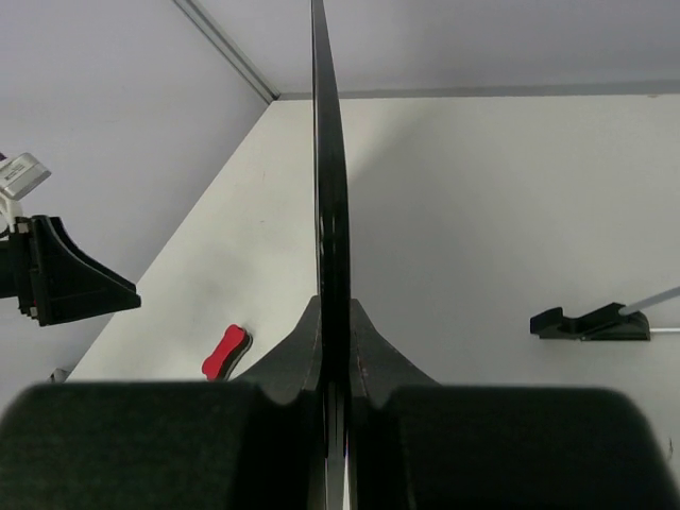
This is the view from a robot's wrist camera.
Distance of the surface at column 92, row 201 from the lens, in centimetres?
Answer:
That's 77.5 centimetres.
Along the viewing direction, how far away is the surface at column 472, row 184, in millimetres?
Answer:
446 millimetres.
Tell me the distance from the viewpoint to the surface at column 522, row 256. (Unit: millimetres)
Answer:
Its depth is about 368 millimetres.
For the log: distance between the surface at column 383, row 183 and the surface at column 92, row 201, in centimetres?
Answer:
The distance is about 57.6 centimetres.
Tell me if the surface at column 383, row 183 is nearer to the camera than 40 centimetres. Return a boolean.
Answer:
False
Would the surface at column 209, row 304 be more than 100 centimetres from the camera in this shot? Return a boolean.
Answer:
False
